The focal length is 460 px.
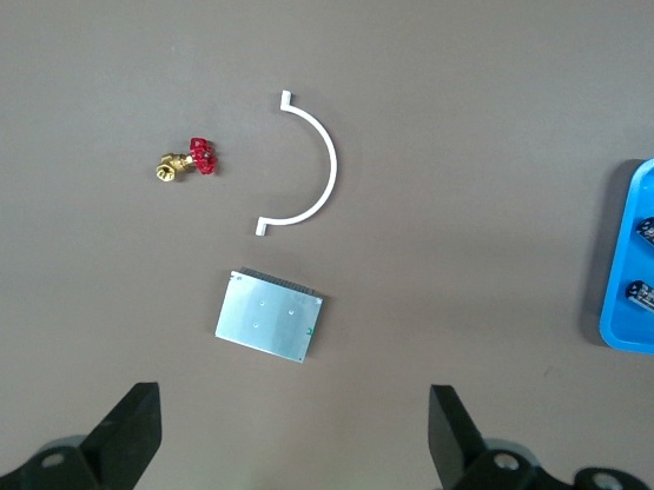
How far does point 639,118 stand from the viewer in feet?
1.983

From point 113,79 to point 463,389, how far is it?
2.194 feet

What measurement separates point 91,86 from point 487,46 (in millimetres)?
546

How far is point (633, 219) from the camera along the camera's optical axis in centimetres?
61.9

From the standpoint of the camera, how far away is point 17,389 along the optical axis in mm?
707

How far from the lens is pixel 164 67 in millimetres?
622

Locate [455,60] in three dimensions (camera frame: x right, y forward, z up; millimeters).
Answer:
(171, 603, 246)

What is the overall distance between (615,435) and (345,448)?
1.303 ft

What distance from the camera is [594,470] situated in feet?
0.330

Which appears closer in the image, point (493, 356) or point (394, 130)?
point (394, 130)

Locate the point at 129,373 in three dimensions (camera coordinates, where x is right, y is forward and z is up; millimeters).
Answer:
(-303, 695, -197)

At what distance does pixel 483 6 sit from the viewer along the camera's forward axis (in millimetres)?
591

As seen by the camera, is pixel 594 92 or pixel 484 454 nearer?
pixel 484 454

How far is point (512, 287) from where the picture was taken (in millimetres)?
647

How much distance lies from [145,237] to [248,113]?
0.764ft

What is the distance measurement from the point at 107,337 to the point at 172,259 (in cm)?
16.1

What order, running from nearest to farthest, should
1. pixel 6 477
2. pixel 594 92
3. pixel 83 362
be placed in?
pixel 6 477 < pixel 594 92 < pixel 83 362

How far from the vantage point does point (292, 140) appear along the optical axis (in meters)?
0.630

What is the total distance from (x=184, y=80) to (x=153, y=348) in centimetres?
39.3

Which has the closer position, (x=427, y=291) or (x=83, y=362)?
(x=427, y=291)

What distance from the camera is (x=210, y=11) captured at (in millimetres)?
608

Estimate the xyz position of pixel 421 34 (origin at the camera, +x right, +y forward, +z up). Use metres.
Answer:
(0.125, 0.600, 0.280)

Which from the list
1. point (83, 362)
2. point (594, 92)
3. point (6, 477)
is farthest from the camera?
point (83, 362)
